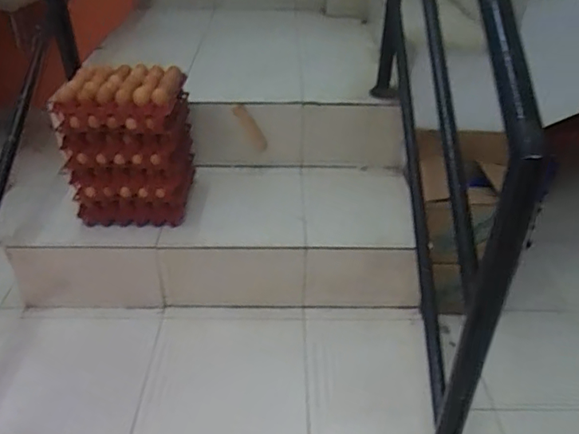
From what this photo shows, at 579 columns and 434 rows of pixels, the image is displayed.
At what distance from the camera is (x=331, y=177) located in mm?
1676

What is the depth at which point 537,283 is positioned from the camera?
1906 mm

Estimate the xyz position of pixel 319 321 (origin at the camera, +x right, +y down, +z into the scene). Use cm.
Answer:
(8.2, 28.9, 143.5)

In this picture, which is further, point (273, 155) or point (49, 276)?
point (273, 155)

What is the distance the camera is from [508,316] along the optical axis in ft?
5.98

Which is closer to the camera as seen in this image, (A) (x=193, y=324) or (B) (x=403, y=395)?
(B) (x=403, y=395)

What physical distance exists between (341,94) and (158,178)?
677 millimetres

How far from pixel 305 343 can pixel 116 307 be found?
0.54 meters

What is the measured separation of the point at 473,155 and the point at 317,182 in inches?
19.38

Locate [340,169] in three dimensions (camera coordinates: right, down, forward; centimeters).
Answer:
(16.8, -15.7, 172.5)

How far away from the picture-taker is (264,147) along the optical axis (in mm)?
1825

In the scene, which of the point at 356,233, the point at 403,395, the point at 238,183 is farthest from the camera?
the point at 238,183

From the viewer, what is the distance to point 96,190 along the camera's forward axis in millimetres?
1388

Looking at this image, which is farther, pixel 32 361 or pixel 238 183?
pixel 238 183

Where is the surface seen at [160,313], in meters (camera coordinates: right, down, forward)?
(-0.361, 0.269, 1.462)

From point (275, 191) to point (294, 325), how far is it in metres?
0.43

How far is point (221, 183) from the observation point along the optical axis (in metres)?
1.64

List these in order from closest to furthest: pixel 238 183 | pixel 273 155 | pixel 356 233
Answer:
pixel 356 233 < pixel 238 183 < pixel 273 155

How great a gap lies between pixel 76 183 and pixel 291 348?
2.339 feet

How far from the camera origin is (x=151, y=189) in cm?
135.7

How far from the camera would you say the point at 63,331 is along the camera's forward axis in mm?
1389

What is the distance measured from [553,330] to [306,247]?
99.5 cm

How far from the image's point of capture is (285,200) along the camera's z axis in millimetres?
1559
